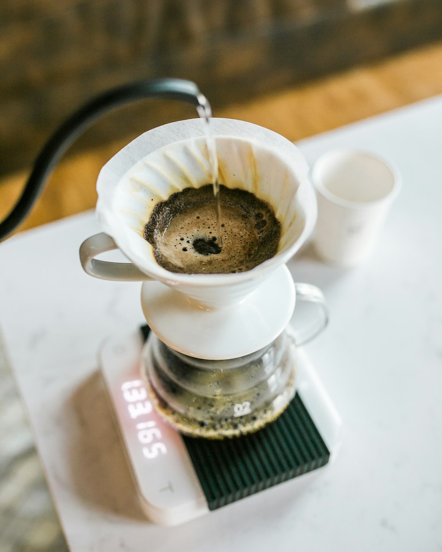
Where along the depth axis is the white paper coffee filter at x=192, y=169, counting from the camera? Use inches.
It's 21.0 in away.
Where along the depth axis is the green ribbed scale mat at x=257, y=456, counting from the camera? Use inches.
It's 24.2 in away.
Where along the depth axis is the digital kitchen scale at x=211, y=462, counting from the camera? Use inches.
It's 24.1 in away.
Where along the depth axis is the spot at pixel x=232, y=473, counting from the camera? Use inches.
It's 23.9 in away.
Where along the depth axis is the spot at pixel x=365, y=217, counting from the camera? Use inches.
It's 28.2 in away.
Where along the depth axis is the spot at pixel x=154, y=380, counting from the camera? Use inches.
It's 25.1 in away.
